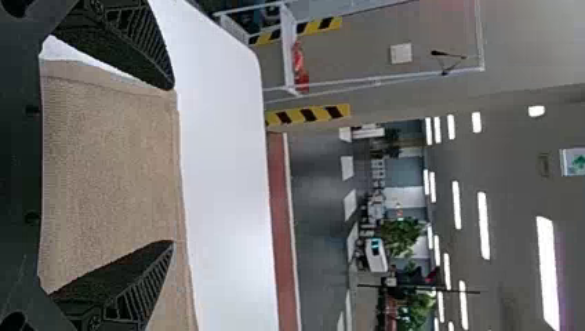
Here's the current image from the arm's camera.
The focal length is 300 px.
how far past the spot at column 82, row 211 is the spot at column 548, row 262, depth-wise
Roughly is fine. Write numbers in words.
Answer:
three hundred eleven centimetres
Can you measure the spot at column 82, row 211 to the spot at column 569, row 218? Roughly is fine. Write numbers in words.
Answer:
four hundred one centimetres
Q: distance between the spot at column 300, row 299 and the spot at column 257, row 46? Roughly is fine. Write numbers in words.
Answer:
two hundred eighty-two centimetres
